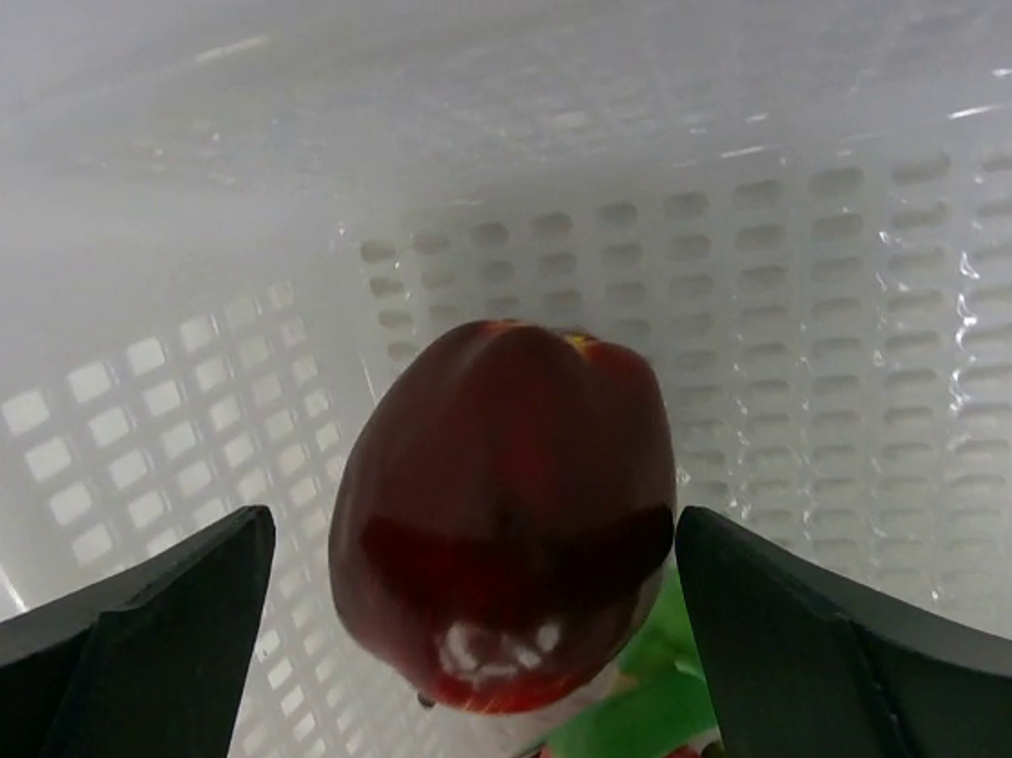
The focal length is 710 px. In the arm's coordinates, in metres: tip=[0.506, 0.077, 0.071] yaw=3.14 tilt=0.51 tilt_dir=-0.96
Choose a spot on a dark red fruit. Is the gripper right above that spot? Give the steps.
Dark red fruit: at (503, 532)
Going straight down, the gripper lands at: (472, 524)
Offset right in the picture: about 0.010 m
Offset up in the picture: about 0.008 m
Picture right, in the arm's axes = (cos(yaw), sin(yaw)) = (cos(3.14), sin(3.14)) = (-1.000, 0.002)
Picture up, in the arm's axes = (-sin(yaw), cos(yaw)) = (-0.002, -1.000)
Move = offset right * picture right + offset up * picture up = 0.010 * (-1.000, 0.002) + 0.008 * (-0.002, -1.000) = (-0.010, -0.008) m
New position = tip + move = (0.506, 0.077) + (-0.010, -0.008) = (0.496, 0.069) m
Length of the move = sqrt((-0.010)^2 + (-0.008)^2) = 0.013 m
Lined up (within 0.02 m)? 0.013 < 0.02, so yes
